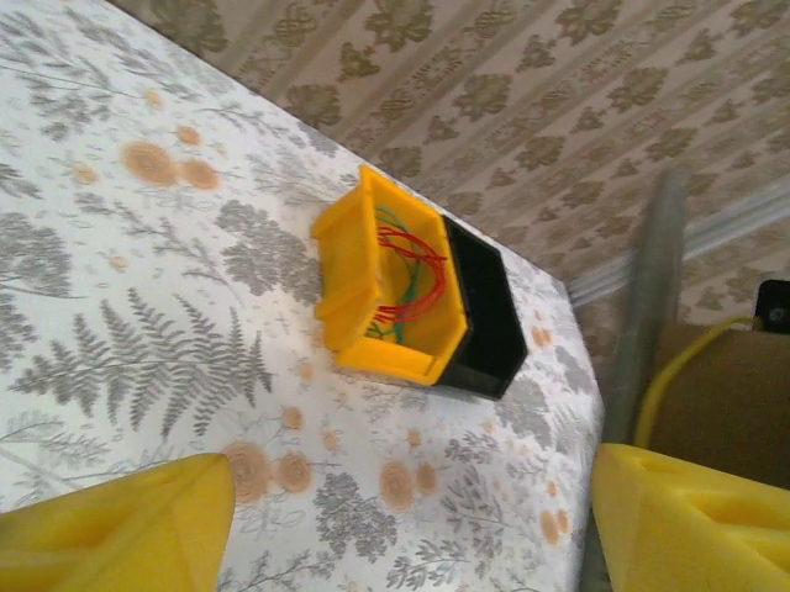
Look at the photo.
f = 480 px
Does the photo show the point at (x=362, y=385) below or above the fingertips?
Above.
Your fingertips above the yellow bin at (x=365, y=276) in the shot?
No.
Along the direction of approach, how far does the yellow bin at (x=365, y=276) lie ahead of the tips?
28.9cm.
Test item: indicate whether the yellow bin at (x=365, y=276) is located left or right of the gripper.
Left.
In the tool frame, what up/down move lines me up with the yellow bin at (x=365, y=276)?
8.4cm down.
